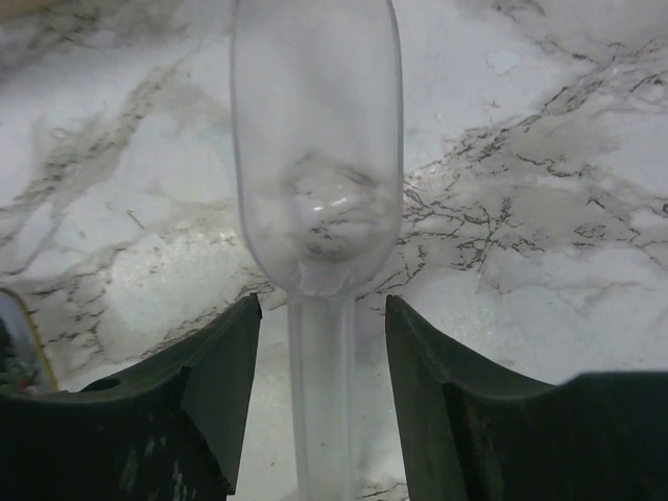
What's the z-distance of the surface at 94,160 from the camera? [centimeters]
The surface at 94,160 lies at roughly 18.6 cm from the camera.

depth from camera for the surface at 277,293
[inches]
The surface at 277,293 lies at roughly 7.4 in from the camera.

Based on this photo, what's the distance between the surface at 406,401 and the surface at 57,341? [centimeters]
A straight line from the surface at 406,401 to the surface at 57,341 would be 17.4 cm long.

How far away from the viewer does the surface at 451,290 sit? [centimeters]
In this image, the depth of the surface at 451,290 is roughly 18.6 cm.

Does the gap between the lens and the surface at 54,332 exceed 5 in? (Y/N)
Y

